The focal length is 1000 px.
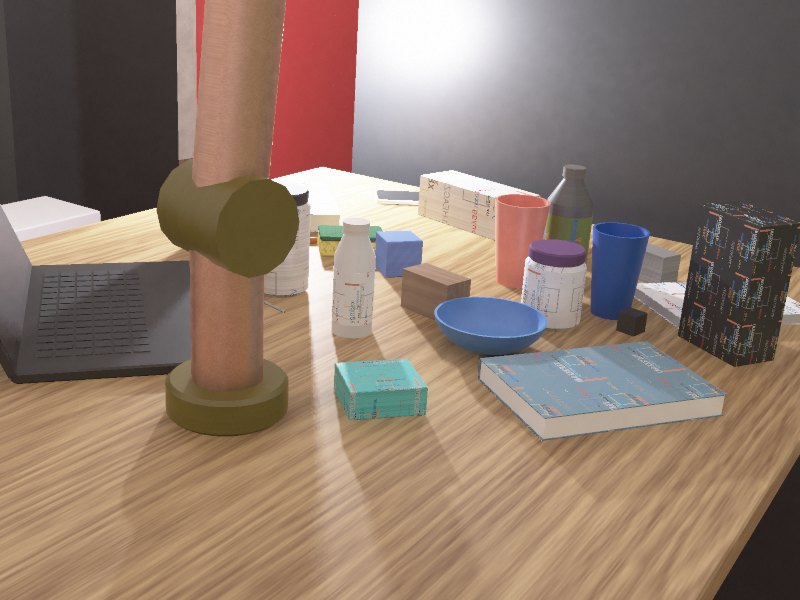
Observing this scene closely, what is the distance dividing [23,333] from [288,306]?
30.5 cm

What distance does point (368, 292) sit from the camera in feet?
3.649

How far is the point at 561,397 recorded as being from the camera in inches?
37.54

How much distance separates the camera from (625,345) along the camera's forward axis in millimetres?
1088

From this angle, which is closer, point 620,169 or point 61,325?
point 61,325

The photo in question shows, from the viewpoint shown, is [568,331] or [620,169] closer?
[568,331]

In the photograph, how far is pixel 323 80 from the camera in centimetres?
262.8

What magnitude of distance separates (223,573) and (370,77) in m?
1.398

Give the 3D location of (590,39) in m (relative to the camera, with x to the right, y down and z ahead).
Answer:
(0.322, -0.440, 1.688)

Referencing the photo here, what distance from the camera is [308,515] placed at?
2.554ft

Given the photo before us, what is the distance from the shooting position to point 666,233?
1703 millimetres

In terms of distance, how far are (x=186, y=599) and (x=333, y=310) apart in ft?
1.627

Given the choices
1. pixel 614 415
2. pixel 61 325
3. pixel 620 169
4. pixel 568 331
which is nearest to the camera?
pixel 614 415

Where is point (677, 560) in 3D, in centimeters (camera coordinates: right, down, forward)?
(20.9, 19.6, 75.1)

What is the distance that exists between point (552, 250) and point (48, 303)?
580 mm

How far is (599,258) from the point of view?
47.54 inches

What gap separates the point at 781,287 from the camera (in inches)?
43.25
